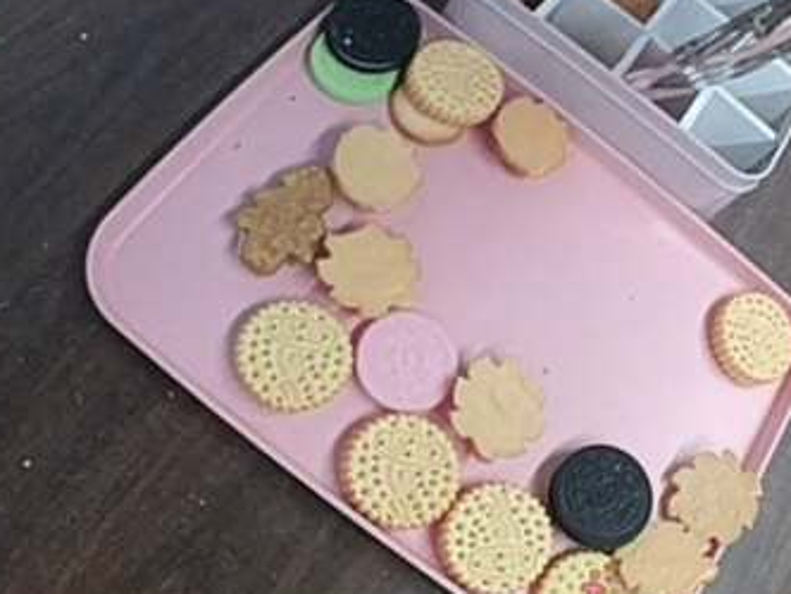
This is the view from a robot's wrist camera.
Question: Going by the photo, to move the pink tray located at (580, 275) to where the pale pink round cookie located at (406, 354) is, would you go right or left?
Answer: left

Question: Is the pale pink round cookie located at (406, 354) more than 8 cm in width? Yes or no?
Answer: no

